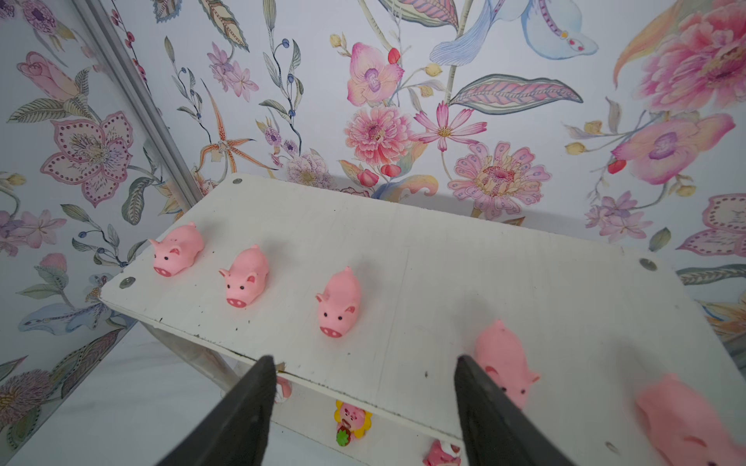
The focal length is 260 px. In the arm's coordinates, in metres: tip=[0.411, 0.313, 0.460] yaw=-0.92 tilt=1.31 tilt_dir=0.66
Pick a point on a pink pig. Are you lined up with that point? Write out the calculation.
Pink pig: at (177, 251)
Where the gripper would land, going straight down: (369, 439)
Offset right in the picture ≈ -0.171 m
Offset up in the picture ≈ 0.119 m
Picture right, in the arm's axes = (cos(yaw), sin(yaw)) = (cos(-0.92), sin(-0.92)) = (0.606, -0.796)
Picture up, in the arm's axes = (-sin(yaw), cos(yaw)) = (0.796, 0.606)
Move = offset right × picture right + offset up × picture up = -0.171 × (0.606, -0.796) + 0.119 × (0.796, 0.606) = (-0.009, 0.208) m
Target = tip + move = (0.411, 0.313) + (-0.009, 0.208) = (0.402, 0.521) m
Length of the move = √((-0.009)² + 0.208²) = 0.208 m
Lined up (within 0.02 m)? 0.208 ≥ 0.02, so no
